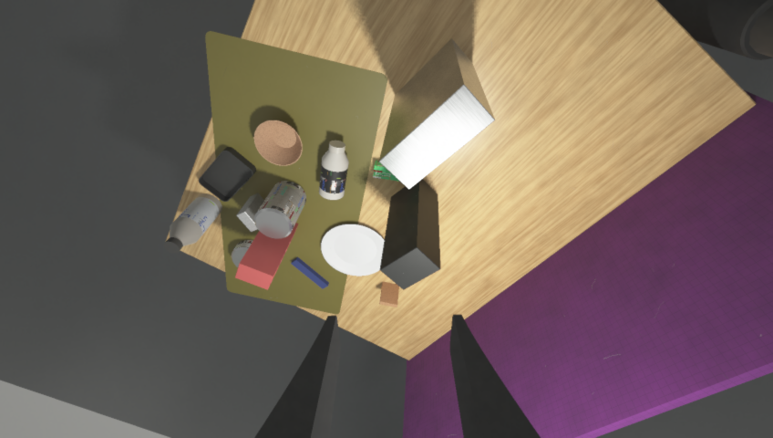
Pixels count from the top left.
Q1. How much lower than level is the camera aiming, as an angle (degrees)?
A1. Roughly 53 deg

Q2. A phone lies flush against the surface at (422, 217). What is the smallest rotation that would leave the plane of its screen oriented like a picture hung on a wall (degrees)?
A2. Roughly 0 deg

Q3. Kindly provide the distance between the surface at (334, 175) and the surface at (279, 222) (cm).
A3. Roughly 14 cm

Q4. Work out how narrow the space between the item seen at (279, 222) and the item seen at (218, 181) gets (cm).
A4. Roughly 5 cm

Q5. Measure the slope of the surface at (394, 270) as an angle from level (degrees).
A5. Roughly 0 deg

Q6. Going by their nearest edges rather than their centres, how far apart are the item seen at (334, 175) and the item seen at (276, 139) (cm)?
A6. Roughly 4 cm

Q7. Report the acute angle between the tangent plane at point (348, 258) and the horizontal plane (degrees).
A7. Roughly 1 deg

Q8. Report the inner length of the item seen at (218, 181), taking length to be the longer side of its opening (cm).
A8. Roughly 11 cm

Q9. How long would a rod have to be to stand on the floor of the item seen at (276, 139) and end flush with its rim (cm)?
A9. Roughly 3 cm

